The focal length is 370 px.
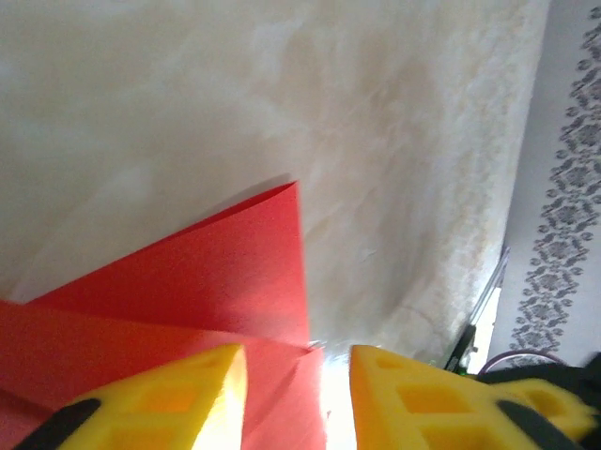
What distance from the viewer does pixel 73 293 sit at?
69 mm

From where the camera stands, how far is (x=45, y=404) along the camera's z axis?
69mm

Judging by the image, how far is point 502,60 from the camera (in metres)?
0.30

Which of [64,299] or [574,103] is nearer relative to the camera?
[64,299]

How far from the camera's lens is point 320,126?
12.0 cm

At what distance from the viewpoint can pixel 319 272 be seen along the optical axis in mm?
141

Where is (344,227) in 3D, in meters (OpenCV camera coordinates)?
(0.020, 0.000, 0.148)

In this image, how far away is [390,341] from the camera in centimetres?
22.8

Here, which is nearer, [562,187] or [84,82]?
[84,82]

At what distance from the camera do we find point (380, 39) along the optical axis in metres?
0.14

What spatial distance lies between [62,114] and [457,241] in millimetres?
311

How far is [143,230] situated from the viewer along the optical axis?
0.08 m

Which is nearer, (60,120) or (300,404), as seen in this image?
(60,120)

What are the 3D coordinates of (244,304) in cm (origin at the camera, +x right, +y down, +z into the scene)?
(-1.5, 2.2, 10.9)

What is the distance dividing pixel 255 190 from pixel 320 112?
0.120ft

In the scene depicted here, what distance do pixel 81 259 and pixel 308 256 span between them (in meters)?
0.08
